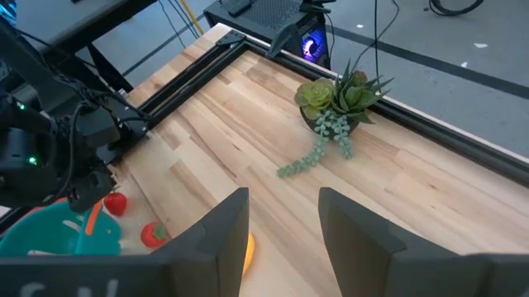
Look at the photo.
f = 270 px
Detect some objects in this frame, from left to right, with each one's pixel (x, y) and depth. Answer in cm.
red tomato: [154, 234]; 41.6 cm
potted succulent plant: [332, 110]; 39.4 cm

